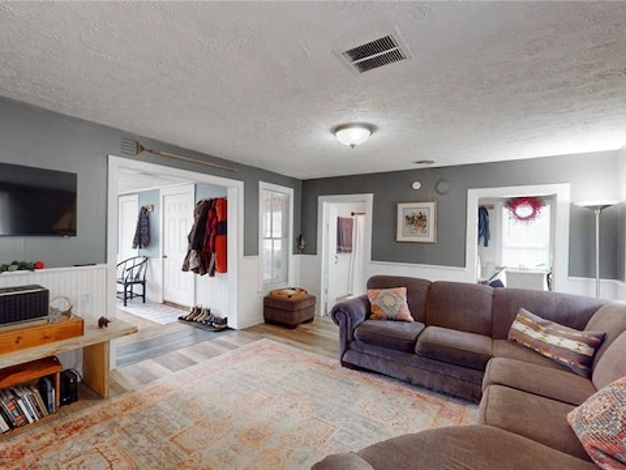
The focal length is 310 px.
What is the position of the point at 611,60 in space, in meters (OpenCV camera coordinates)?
(1.62, -0.96, 1.96)

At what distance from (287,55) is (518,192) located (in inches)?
148

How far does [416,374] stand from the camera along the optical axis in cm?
292

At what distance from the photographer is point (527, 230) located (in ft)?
21.6

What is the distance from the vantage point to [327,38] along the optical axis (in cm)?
160

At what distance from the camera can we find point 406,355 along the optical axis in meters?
2.98

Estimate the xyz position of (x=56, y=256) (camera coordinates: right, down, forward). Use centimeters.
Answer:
(-219, 18, 242)

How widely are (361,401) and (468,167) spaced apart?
3.45 meters

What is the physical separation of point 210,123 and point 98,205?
1.31m

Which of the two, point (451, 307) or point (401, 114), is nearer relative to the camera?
point (401, 114)

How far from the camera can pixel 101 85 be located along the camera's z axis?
6.49ft

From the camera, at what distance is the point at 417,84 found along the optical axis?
2146 millimetres

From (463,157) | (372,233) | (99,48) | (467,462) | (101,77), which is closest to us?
(467,462)

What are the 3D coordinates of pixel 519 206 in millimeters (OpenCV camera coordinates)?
(3867, -536, 6532)

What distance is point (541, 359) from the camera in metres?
2.56

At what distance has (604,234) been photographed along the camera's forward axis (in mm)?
3934

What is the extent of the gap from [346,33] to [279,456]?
2.41 m

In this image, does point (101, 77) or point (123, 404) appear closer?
point (101, 77)

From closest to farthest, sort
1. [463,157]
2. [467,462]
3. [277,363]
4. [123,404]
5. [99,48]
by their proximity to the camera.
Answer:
1. [467,462]
2. [99,48]
3. [123,404]
4. [277,363]
5. [463,157]

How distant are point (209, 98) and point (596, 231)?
4152 mm

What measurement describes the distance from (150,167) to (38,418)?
2341 millimetres

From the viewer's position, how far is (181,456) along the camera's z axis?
6.03ft
